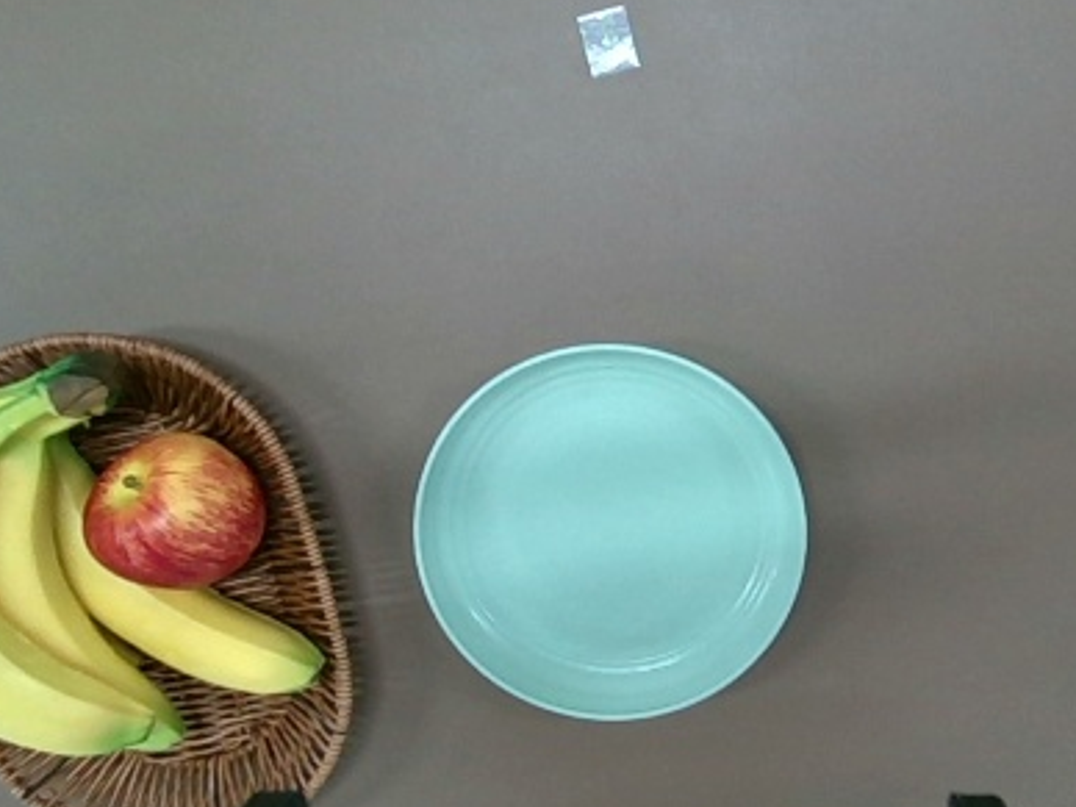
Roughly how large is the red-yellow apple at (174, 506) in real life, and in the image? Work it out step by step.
True span ≈ 7.1 cm
Endpoints: (174, 434), (174, 586)
Span in the image = 586 − 434 = 152 px
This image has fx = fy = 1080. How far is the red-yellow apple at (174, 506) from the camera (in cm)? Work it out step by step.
Depth = focal length × true span ÷ span in the image = 1080 × 7.1 ÷ 152 = 50.4 cm
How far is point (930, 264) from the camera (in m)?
0.541
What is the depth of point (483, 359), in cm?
54.9
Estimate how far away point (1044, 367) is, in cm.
55.2
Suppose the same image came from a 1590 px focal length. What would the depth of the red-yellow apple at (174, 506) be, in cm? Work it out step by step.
Depth = focal length × true span ÷ span in the image = 1590 × 7.1 ÷ 152 = 74.3 cm
